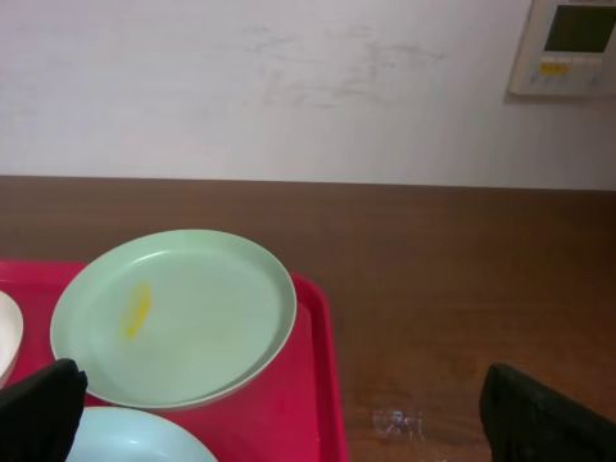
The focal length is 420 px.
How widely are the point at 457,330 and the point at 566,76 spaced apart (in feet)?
1.375

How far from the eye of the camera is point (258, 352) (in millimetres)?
313

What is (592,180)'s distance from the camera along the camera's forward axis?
2.185ft

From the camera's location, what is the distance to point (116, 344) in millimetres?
308

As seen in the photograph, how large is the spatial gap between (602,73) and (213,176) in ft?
1.800

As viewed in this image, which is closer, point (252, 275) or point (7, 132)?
point (252, 275)

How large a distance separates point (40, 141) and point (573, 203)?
2.527 ft

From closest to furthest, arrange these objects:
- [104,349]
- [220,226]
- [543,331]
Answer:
1. [104,349]
2. [543,331]
3. [220,226]

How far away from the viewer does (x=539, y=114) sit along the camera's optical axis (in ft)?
1.988

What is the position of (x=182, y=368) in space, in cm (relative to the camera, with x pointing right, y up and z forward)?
(-9.1, -10.0, 29.7)

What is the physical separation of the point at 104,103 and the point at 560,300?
0.587 meters

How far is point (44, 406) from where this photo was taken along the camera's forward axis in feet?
0.253

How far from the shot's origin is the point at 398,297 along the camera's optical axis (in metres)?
0.400

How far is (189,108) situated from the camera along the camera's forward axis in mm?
560

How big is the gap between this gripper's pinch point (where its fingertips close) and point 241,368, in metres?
0.220

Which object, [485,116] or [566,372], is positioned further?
[485,116]

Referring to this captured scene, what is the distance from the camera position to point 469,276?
0.440 meters

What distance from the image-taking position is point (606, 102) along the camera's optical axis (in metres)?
0.604

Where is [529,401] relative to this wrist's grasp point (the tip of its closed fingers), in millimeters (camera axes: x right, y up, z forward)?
(48, 3, -15)

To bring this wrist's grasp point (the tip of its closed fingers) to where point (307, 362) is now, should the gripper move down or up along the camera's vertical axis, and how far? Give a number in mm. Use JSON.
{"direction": "down", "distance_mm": 65}

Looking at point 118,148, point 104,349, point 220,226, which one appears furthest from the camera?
point 118,148

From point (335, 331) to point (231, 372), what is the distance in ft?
0.318

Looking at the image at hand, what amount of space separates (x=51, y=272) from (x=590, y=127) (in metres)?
0.717

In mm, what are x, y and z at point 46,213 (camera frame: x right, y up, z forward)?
(-324, 22, 492)

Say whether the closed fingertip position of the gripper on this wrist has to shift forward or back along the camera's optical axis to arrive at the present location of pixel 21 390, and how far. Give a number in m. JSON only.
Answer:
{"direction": "back", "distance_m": 0.023}

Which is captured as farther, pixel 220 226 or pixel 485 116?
pixel 485 116

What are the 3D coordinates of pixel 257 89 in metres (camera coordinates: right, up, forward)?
(-0.069, 0.191, 0.555)
